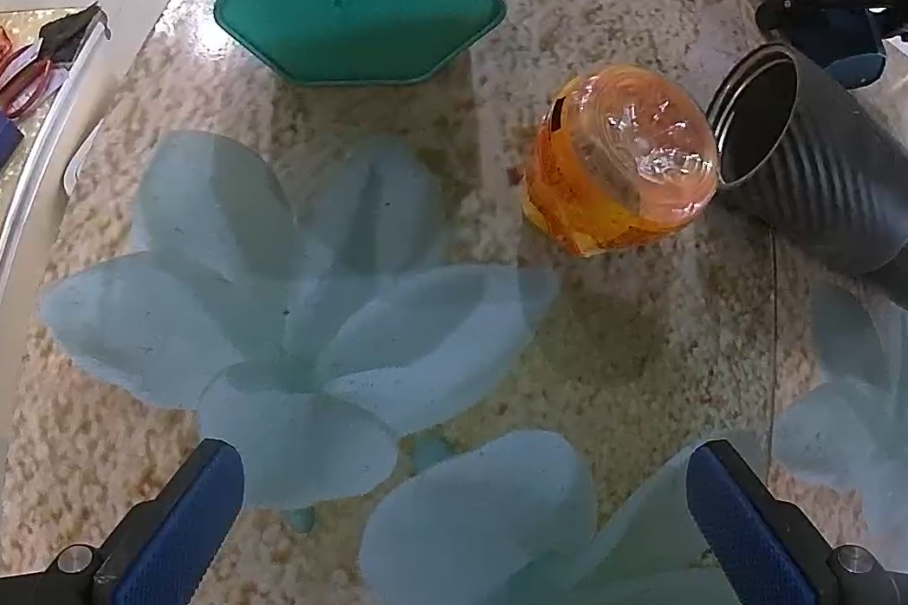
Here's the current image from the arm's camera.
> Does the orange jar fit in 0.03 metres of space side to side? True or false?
False.
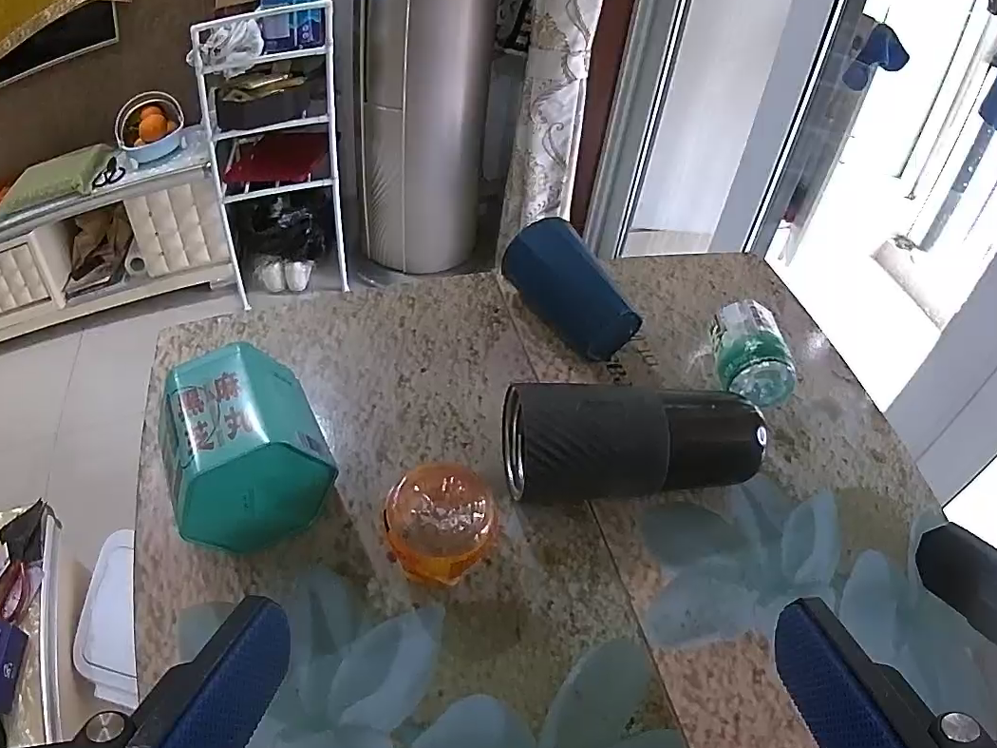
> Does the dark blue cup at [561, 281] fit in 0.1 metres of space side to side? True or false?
True.
